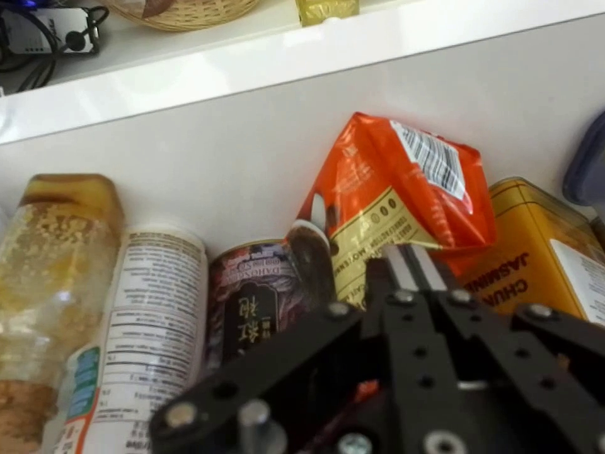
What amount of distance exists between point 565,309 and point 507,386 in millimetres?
129

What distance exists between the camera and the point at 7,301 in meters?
0.189

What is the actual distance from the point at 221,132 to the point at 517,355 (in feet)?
0.517

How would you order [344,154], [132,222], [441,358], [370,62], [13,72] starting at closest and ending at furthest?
[441,358] < [370,62] < [344,154] < [132,222] < [13,72]

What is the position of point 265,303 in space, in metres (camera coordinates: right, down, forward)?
(-0.020, 0.043, 0.259)

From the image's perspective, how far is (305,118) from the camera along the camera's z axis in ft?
0.681

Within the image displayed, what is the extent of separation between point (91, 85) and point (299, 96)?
101 mm

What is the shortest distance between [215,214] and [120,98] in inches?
2.98

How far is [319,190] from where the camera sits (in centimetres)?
21.6

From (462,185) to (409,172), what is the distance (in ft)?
0.092

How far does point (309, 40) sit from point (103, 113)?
3.80 inches

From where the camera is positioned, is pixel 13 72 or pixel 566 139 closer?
pixel 566 139

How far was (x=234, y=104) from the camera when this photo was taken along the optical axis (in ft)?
0.656

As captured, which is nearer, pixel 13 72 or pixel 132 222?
pixel 132 222

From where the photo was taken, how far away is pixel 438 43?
0.185m

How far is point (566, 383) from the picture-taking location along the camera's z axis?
3.44 inches

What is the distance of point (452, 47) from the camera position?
18.4cm

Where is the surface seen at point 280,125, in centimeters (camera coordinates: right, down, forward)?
(-1.0, -4.6, 20.9)

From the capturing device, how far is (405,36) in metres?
0.192

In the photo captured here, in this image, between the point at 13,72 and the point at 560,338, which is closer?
the point at 560,338

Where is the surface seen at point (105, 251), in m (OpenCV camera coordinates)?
(-0.094, 0.012, 0.224)

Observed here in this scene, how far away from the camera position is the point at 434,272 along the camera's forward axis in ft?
0.481

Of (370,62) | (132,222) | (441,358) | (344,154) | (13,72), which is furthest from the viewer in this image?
(13,72)
